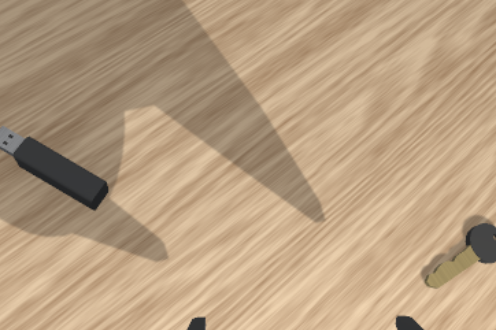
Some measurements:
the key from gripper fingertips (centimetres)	10.0
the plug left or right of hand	left
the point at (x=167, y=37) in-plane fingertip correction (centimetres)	left 5.6, up 9.1
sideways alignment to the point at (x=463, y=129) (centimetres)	right 9.3
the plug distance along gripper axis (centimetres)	3.7
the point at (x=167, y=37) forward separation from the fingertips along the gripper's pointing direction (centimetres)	10.2
